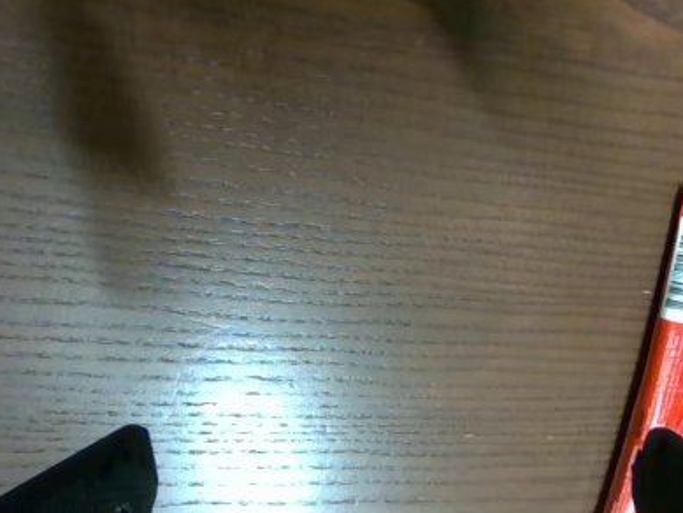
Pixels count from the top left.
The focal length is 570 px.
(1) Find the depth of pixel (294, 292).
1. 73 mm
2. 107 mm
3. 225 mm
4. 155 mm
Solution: 4
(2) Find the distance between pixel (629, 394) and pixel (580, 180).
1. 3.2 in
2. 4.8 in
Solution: 1
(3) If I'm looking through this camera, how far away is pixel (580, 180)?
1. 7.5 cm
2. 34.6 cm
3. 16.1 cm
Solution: 3
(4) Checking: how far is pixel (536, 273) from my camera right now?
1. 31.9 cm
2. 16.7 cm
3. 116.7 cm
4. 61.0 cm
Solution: 2
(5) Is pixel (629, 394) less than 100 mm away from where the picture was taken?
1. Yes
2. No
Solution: 2
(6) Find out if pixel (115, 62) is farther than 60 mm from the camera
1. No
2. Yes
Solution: 2
